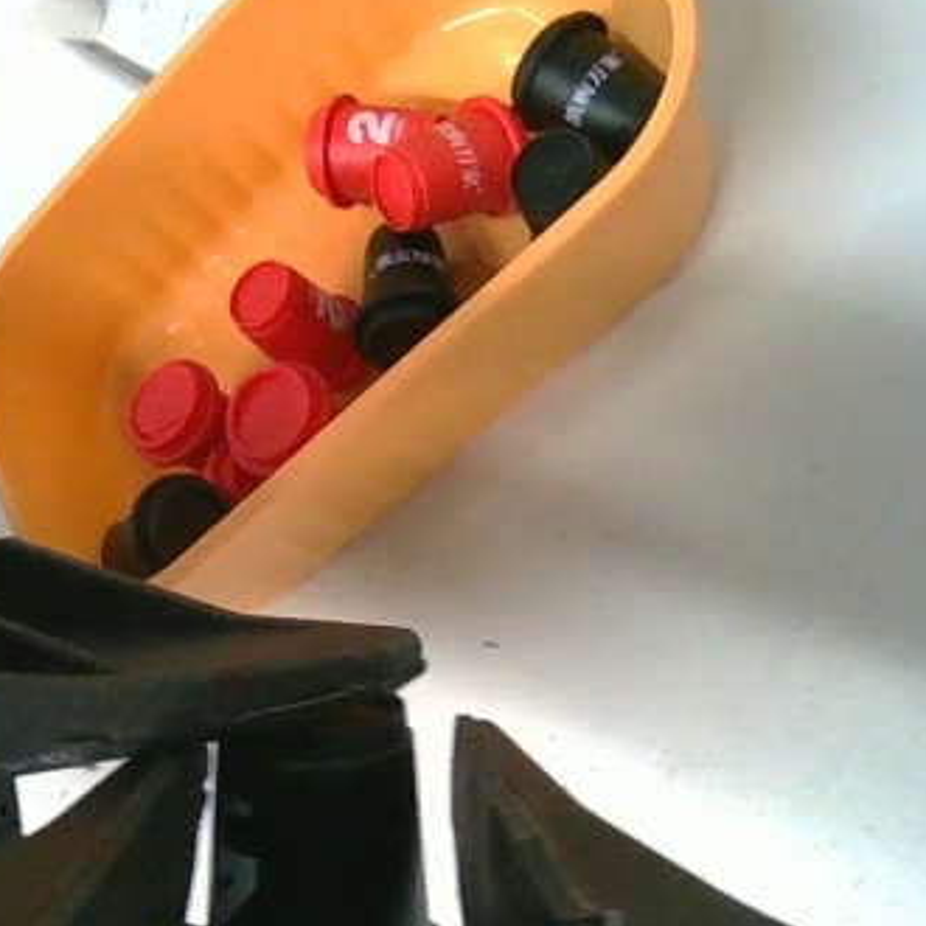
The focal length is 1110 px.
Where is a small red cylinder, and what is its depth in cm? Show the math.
Location: (447, 172)
Endpoints: (442, 121), (459, 218)
Span in pixels = √((459 - 442)² + (218 - 121)²) = 98 px
Physical span ≈ 2.8 cm
Depth = focal length × physical span / span in pixels = 1110 × 2.8 / 98 = 31.7 cm
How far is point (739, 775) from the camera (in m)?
0.279
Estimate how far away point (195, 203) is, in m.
0.398
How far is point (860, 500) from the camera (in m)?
0.279
